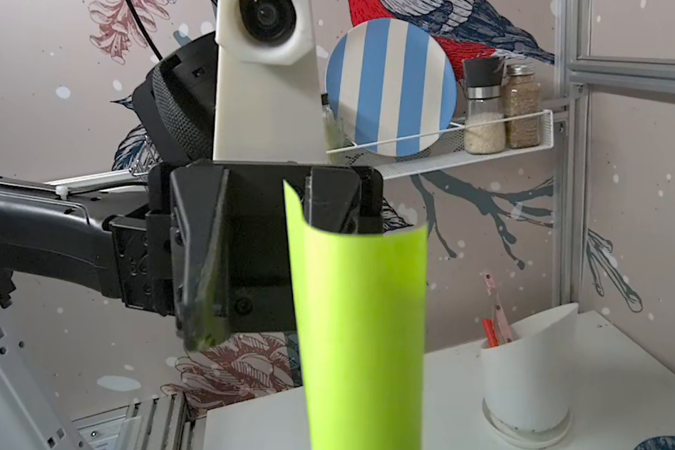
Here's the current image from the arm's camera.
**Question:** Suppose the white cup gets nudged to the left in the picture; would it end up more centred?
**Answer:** Yes

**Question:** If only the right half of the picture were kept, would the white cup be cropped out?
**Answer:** No

